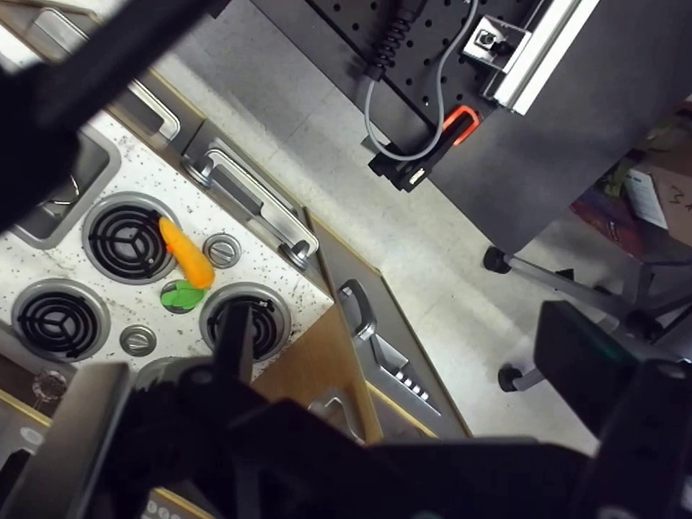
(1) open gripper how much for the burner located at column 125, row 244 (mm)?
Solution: Approx. 105 millimetres.
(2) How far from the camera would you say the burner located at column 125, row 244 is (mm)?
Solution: Approx. 713 millimetres.
